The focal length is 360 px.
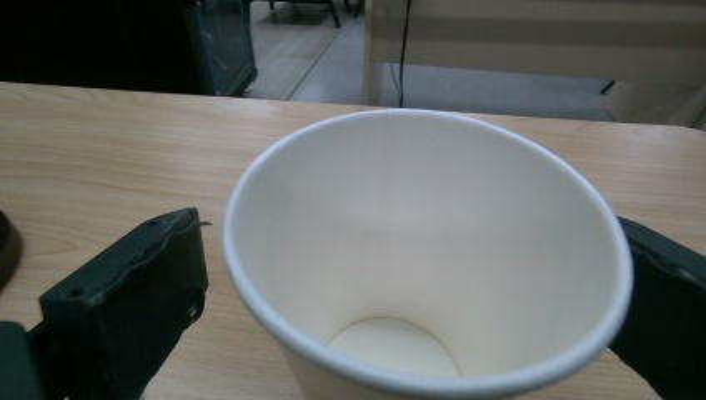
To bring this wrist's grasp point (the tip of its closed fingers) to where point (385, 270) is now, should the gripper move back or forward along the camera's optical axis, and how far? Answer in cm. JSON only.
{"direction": "forward", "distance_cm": 2.2}

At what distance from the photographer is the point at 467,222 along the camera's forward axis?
0.109 metres

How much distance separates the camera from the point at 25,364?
47 millimetres

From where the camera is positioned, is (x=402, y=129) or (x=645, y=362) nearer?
(x=645, y=362)

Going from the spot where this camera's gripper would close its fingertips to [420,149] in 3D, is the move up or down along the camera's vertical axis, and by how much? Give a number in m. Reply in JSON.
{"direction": "up", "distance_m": 0.021}

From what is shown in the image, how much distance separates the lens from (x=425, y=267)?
5.06 inches

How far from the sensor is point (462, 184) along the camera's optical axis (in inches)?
4.11

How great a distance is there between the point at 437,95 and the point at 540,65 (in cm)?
70.1

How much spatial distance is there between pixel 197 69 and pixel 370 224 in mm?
1371

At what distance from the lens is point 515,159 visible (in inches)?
3.55

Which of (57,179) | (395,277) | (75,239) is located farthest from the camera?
(57,179)

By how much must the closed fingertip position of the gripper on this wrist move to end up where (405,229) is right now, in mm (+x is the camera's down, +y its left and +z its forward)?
(3, -9, 9)

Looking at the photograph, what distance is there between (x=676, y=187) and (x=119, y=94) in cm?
43.9

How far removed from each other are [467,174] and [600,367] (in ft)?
0.331

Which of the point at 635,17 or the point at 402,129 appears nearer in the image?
the point at 402,129

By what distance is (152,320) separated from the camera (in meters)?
0.065

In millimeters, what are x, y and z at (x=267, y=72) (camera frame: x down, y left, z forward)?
(-756, 505, 2152)

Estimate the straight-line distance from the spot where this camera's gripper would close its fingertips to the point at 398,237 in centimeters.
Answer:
1.5

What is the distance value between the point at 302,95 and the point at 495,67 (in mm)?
991

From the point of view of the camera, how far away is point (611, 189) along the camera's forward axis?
0.223 meters

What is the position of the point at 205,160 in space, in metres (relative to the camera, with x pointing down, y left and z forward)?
(-0.026, 0.099, 0.245)

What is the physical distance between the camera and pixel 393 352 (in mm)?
141

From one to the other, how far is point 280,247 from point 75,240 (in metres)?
0.158

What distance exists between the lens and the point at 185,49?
122.8 centimetres

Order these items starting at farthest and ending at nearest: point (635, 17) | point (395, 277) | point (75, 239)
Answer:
point (635, 17), point (75, 239), point (395, 277)

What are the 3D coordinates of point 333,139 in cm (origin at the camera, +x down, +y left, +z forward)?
(-1.6, 0.5, 9.8)
